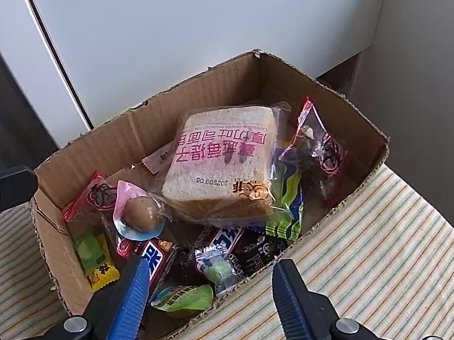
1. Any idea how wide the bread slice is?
7.5 cm
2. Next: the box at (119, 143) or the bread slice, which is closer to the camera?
The bread slice
